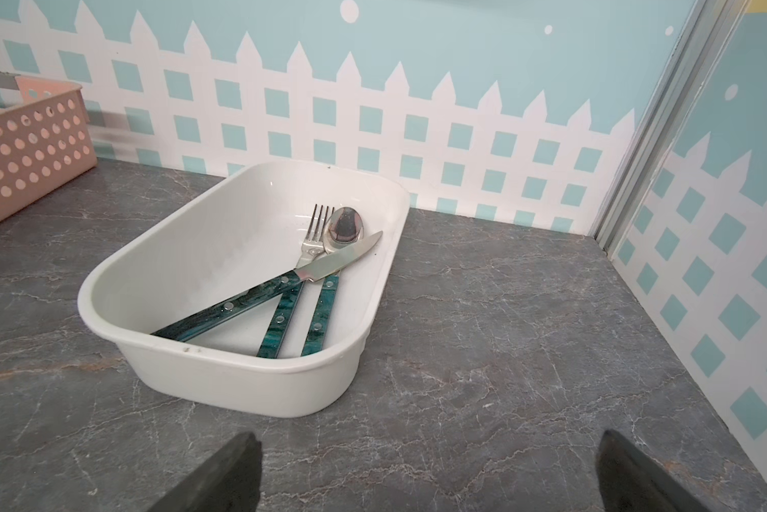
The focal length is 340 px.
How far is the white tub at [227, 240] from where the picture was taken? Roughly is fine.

309 millimetres.

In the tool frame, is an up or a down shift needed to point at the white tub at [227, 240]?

Down.

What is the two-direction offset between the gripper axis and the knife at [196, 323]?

Left by 152 millimetres, down by 51 millimetres.

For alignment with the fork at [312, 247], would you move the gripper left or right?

Left.

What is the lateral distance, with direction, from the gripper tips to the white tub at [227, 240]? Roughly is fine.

Left by 177 millimetres.

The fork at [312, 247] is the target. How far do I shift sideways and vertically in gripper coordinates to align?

Left by 112 millimetres, down by 56 millimetres.

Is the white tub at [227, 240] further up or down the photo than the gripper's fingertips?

Up.

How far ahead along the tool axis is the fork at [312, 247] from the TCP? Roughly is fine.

254 millimetres.

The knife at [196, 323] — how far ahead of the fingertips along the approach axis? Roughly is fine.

127 millimetres.

